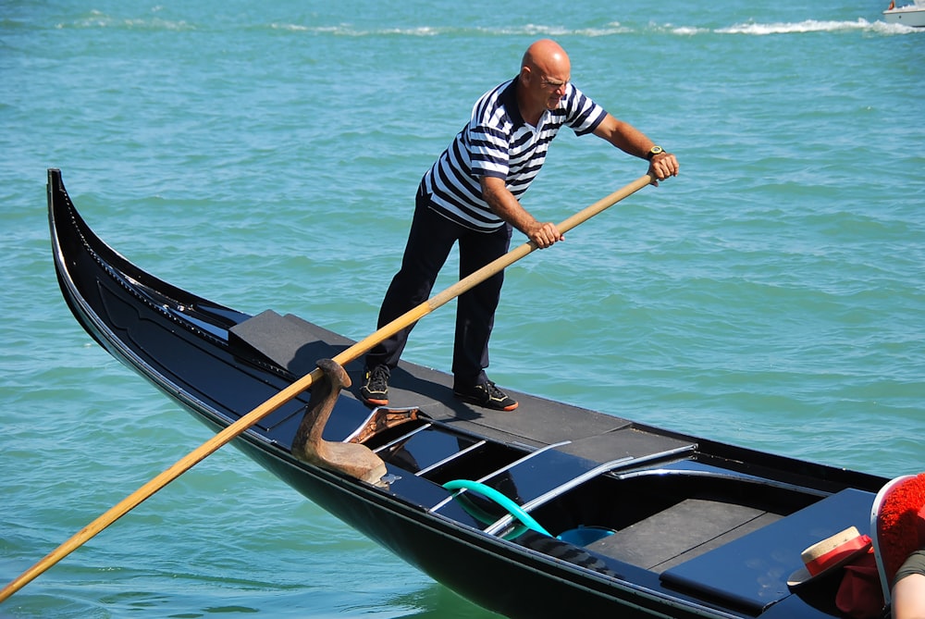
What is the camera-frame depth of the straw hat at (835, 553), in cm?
489.1
